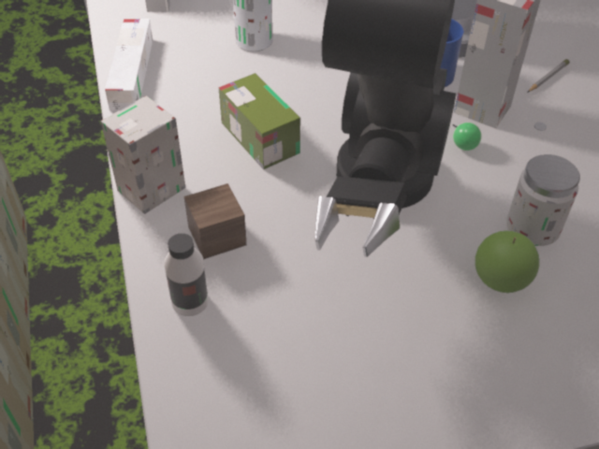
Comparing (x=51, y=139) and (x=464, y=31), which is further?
(x=51, y=139)

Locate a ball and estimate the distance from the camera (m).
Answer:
(467, 137), 1.150 m

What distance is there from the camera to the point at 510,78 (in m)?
1.146

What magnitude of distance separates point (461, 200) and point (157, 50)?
0.600m

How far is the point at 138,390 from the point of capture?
1678 millimetres

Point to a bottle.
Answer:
[185, 276]

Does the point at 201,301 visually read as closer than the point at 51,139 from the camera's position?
Yes

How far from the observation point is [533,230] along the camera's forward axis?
1.028m

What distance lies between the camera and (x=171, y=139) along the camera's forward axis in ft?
3.409

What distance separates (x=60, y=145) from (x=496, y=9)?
4.830ft

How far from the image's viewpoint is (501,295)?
1000 mm

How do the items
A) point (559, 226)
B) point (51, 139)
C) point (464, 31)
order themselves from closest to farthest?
1. point (559, 226)
2. point (464, 31)
3. point (51, 139)

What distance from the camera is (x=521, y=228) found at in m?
1.038

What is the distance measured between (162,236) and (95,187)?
1092mm

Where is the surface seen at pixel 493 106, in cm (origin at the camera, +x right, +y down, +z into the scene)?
(30.1, -18.3, 118.8)

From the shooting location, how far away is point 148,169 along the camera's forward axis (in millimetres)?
1038

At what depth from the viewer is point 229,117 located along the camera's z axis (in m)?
1.174

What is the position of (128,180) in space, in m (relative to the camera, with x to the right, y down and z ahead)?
(-0.235, -0.061, 1.058)

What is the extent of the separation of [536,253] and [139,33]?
0.752 meters
